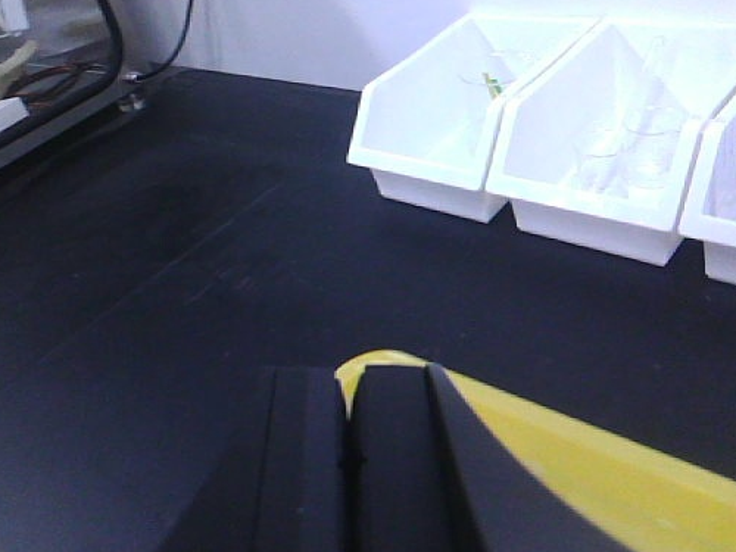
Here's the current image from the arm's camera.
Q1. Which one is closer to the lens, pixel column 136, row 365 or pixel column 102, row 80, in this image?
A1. pixel column 136, row 365

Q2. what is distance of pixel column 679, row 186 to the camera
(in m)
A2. 0.523 metres

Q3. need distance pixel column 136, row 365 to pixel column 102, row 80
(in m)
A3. 0.594 metres

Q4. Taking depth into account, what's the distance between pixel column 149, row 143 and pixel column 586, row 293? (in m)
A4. 0.673 metres

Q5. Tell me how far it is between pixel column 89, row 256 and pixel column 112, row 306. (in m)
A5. 0.116 metres

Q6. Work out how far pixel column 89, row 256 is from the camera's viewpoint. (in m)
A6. 0.792 metres

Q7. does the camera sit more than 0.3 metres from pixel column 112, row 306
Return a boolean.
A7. true

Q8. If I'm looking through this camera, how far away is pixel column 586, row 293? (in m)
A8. 0.576 metres

